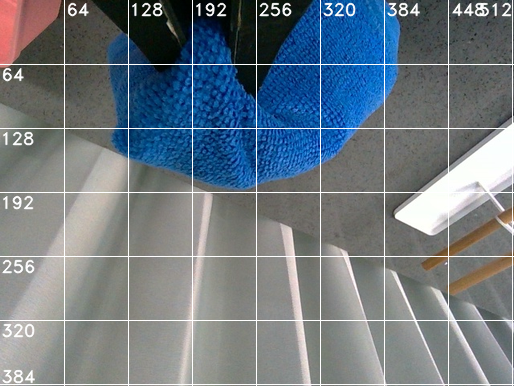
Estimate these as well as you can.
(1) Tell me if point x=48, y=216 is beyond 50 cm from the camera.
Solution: No.
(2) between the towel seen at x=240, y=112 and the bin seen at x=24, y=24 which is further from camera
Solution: The bin.
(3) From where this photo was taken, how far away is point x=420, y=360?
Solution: 53.4 cm.
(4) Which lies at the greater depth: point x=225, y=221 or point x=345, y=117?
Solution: Point x=225, y=221.
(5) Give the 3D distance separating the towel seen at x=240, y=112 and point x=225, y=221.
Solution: 47.4 cm.
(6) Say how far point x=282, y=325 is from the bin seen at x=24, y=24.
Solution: 42.3 cm.
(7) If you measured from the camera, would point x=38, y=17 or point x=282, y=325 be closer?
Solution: Point x=38, y=17.
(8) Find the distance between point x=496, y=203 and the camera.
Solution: 46.2 cm.
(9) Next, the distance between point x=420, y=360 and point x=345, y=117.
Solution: 57.7 cm.
